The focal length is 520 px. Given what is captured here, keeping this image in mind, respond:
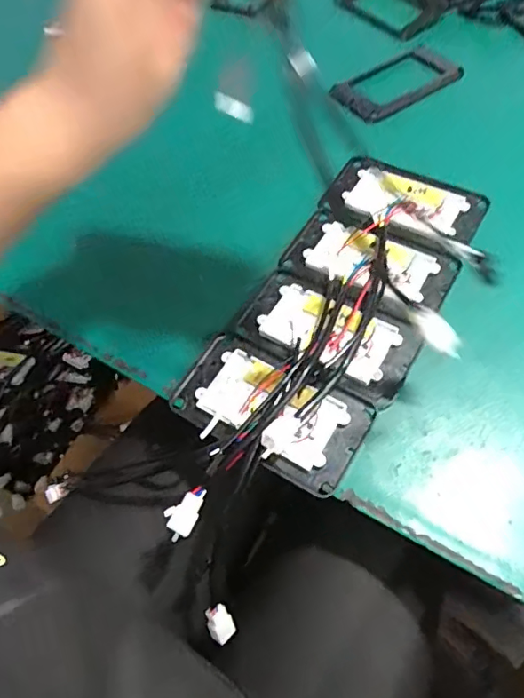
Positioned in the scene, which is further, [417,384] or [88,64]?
[417,384]

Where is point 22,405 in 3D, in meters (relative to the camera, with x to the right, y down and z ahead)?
(-0.492, 0.116, 1.071)

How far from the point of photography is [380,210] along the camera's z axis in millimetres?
521

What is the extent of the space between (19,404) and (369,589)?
34.00 inches

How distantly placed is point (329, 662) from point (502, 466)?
8.27 inches

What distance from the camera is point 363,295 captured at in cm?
46.9

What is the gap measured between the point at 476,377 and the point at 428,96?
0.390 m

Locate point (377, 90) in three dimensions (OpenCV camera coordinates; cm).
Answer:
(14.0, -31.3, 63.0)

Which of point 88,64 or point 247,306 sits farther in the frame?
point 247,306

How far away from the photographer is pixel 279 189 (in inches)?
20.36

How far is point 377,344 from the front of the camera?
451mm

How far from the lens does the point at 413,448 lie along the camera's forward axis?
40.7 cm

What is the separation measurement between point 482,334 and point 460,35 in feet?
1.532

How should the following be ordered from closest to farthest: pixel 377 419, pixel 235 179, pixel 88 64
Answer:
pixel 88 64 < pixel 377 419 < pixel 235 179

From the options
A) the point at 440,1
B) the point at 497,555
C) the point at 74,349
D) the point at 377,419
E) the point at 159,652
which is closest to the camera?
the point at 159,652

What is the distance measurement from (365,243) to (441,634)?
736 millimetres

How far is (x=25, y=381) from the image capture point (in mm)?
1076

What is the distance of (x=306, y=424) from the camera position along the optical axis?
1.350 ft

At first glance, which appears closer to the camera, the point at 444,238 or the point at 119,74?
the point at 119,74

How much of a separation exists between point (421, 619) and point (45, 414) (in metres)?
0.881

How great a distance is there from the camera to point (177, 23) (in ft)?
0.994

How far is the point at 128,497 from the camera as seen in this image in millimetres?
474

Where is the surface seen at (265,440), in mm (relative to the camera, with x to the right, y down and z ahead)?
(3, 69, 391)
